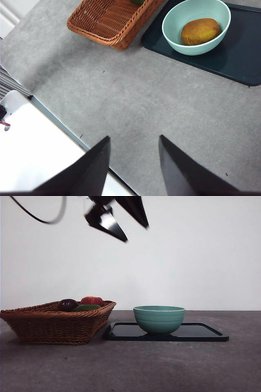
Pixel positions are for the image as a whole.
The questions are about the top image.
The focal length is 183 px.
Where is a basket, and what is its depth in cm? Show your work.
Location: (110, 20)
Opposite edges: (66, 24), (143, 24)
Span in pixels = 143 - 66 = 77 px
Actual span ≈ 19.5 cm
Depth = focal length · actual span / span in pixels = 183 · 19.5 / 77 = 46.3 cm
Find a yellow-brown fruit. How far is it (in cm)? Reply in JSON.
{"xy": [201, 31], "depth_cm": 33.8}
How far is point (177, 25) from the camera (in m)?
0.391
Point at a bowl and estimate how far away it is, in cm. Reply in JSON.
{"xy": [175, 29], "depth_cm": 38.9}
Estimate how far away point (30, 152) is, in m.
0.414
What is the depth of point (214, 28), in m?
0.334
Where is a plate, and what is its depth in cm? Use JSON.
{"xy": [240, 60], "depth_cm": 33.5}
